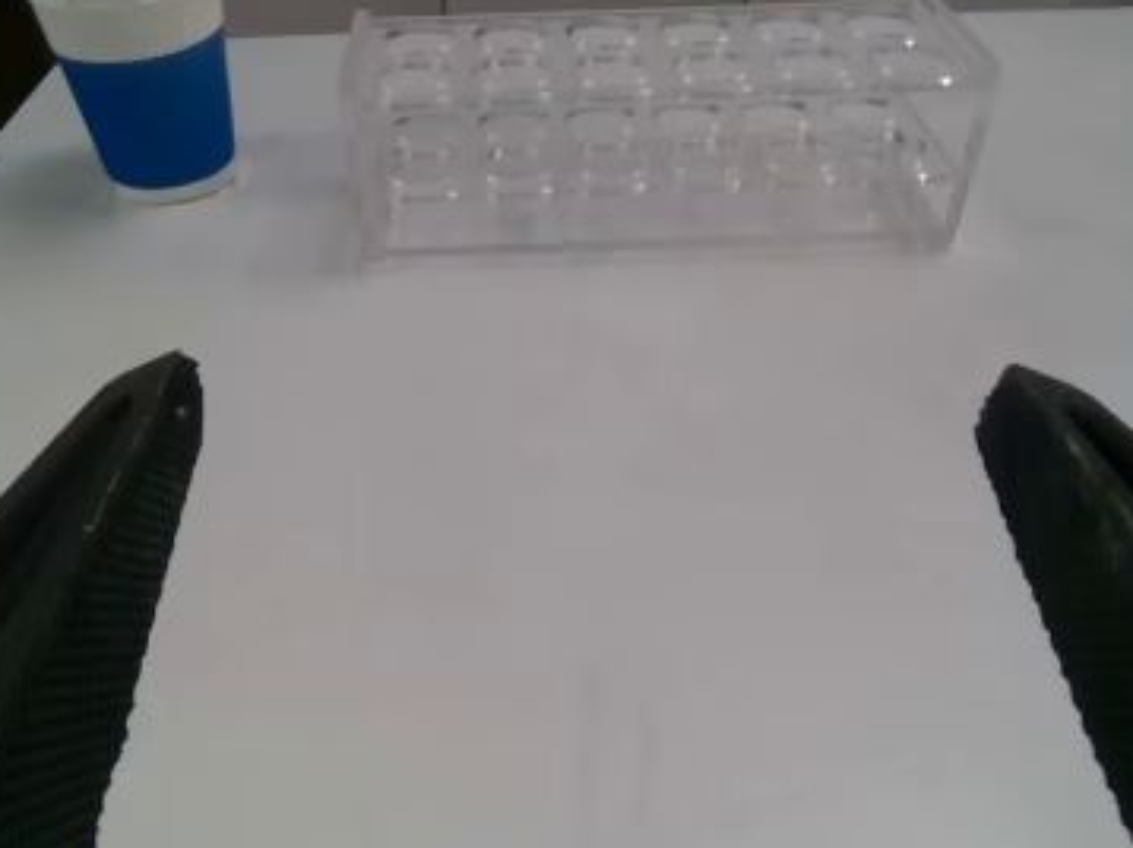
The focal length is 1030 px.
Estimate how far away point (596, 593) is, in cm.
28.5
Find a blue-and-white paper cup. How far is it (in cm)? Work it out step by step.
Position in the image: (137, 49)
Endpoints: (66, 85), (227, 71)
Size in pixels = sqrt((227 - 66)^2 + (85 - 71)^2) = 162 px
Real size ≈ 6.5 cm
Distance from the camera = focal length * real size / size in pixels = 1030 * 6.5 / 162 = 41.3 cm
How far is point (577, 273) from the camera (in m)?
0.400
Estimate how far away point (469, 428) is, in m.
0.336
